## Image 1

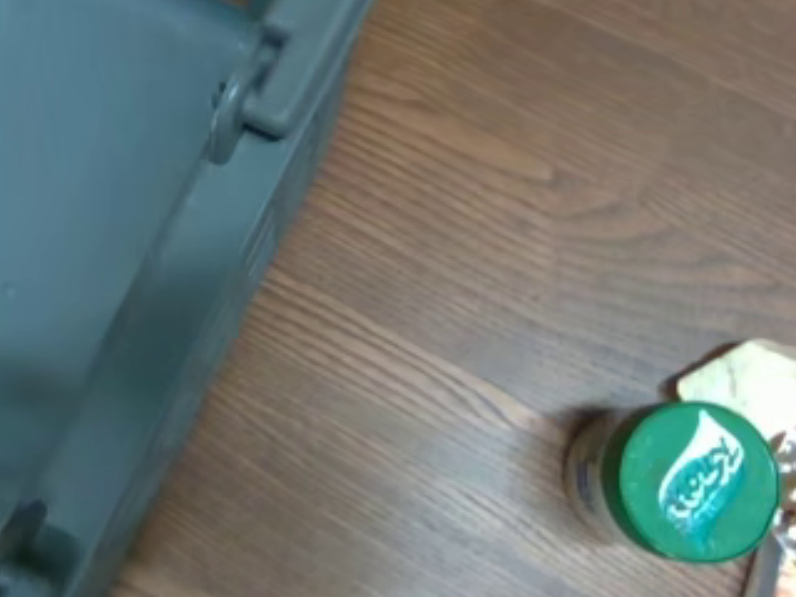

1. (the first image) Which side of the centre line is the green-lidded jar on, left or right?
Right.
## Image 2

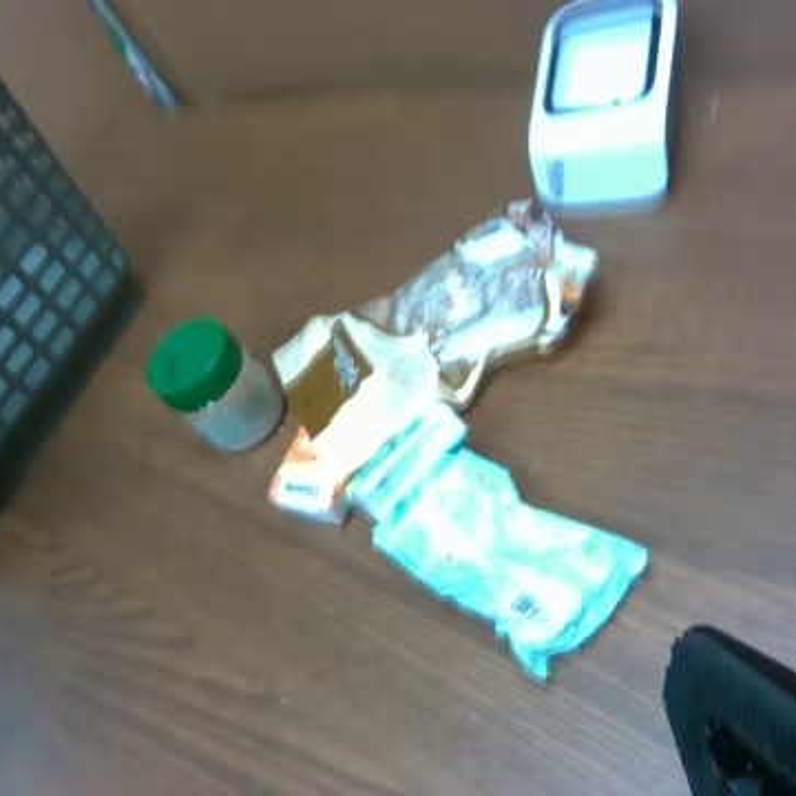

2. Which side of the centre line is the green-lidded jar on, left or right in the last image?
Left.
